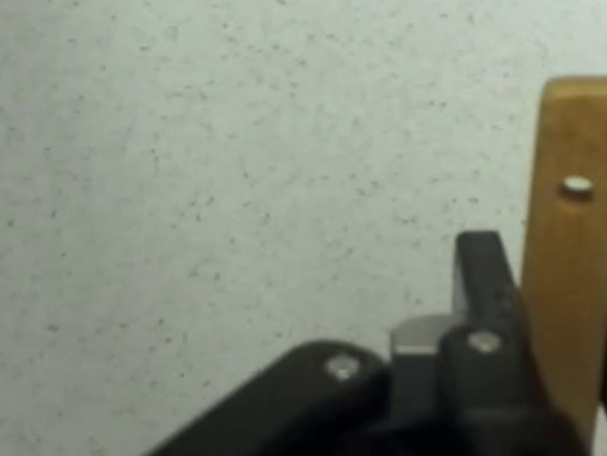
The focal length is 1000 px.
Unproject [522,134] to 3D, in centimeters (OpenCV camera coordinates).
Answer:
(6.8, -2.9, 30.5)

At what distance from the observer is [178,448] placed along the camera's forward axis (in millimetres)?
108

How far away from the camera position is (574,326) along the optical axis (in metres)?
0.143

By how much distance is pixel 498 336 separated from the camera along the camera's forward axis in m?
0.129

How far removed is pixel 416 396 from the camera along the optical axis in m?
0.125

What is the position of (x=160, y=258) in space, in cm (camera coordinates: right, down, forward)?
(-4.6, 0.9, 33.2)

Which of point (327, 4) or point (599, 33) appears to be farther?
point (327, 4)

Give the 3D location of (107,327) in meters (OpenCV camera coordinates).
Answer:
(-0.064, 0.032, 0.335)

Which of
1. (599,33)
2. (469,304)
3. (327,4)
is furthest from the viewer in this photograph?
(327,4)

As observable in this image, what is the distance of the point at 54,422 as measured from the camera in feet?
1.108

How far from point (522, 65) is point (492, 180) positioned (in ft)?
0.122

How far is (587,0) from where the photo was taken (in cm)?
30.3

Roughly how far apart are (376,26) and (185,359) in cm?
12.3

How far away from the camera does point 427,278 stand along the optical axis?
30.9 centimetres

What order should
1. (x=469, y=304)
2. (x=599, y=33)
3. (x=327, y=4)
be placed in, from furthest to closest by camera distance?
(x=327, y=4) → (x=599, y=33) → (x=469, y=304)

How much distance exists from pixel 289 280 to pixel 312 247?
0.50 inches

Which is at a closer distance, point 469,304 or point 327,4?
point 469,304

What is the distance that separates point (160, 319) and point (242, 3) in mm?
107

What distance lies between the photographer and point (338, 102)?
0.321 meters

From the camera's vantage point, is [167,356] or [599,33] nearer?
[599,33]

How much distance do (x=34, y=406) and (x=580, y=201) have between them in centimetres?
24.7

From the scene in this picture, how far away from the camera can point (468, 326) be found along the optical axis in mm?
131

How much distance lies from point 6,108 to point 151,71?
0.054 meters
